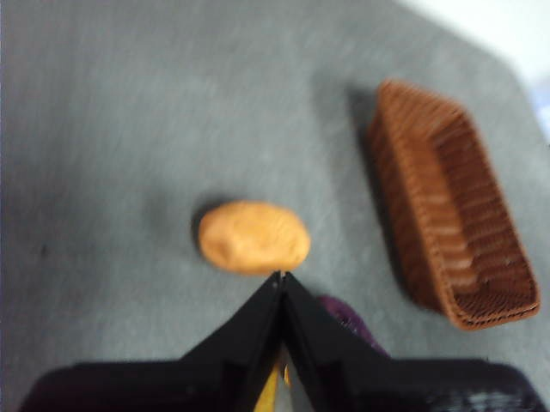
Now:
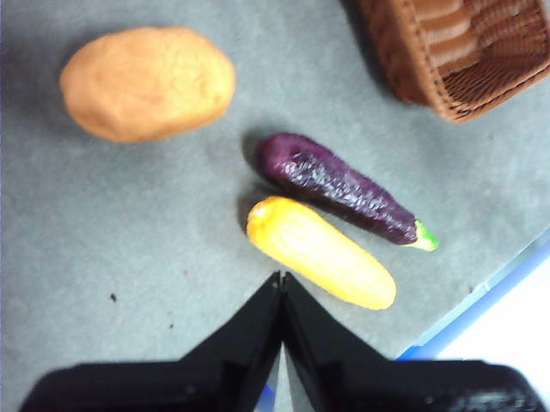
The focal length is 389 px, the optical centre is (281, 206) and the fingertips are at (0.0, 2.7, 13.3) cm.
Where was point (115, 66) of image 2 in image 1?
[247, 220]
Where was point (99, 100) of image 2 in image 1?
[230, 237]
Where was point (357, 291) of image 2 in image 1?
out of view
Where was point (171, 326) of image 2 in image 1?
out of view
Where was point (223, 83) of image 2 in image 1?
[304, 249]
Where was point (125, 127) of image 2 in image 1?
[237, 258]
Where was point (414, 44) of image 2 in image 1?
[433, 261]
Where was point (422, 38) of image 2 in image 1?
[439, 259]
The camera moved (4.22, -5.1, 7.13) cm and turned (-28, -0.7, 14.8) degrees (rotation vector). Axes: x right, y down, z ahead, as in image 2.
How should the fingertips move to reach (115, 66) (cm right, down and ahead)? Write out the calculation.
In image 1: (247, 220)
Lens distortion: small
Corrected for the turn = (247, 220) rotated by (28, 0.7, -14.8) degrees = (227, 28)
Shift in x = 227 - 115 = 112 px
Pixels from centre = 227 - 281 = -54 px
Depth = (focal length * move right - pixels from centre * move ahead) / shift = (389 * 4.22 - (-54) * 7.13) / 112 = (1641.58 - (-385.02)) / 112 = 2026.6 / 112 = 18.1 cm
Right of the camera = (x - centre x) * depth / focal length = (115 - 281) * 18.1 / 389 = -7.7 cm
Down from the camera = (y - centre y) * depth / focal length = (66 - 206) * 18.1 / 389 = -6.5 cm
From the fingertips = (right, down, depth) - fingertips = (-7.7, -6.5, 18.1) - (0.0, 2.7, 13.3) = (-7.7, -9.2, 4.8) cm
Between the fingers? no
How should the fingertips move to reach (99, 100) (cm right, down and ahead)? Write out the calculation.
In image 1: (230, 237)
Lens distortion: small
Corrected for the turn = (230, 237) rotated by (28, 0.7, -14.8) degrees = (215, 53)
Shift in x = 215 - 99 = 116 px
Pixels from centre = 215 - 281 = -66 px
Depth = (focal length * move right - pixels from centre * move ahead) / shift = (389 * 4.22 - (-66) * 7.13) / 116 = (1641.58 - (-470.58)) / 116 = 2112.16 / 116 = 18.2 cm
Right of the camera = (x - centre x) * depth / focal length = (99 - 281) * 18.2 / 389 = -8.5 cm
Down from the camera = (y - centre y) * depth / focal length = (100 - 206) * 18.2 / 389 = -5.0 cm
From the fingertips = (right, down, depth) - fingertips = (-8.5, -5.0, 18.2) - (0.0, 2.7, 13.3) = (-8.5, -7.7, 4.9) cm
Between the fingers? no
